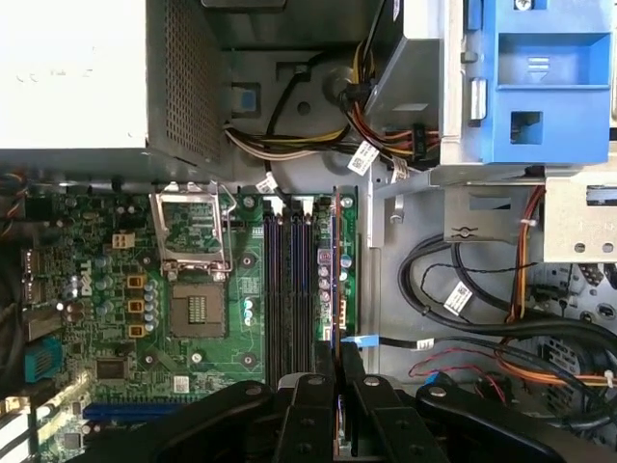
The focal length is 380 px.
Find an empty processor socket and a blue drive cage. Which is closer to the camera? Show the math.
Empty processor socket: at (199, 310), depth ≈ 28.4 cm
Blue drive cage: at (550, 78), depth ≈ 13.0 cm
Compare the depths: 13.0 < 28.4
Closer: blue drive cage
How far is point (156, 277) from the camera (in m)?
0.283
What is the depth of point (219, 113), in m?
0.249
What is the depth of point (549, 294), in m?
0.281
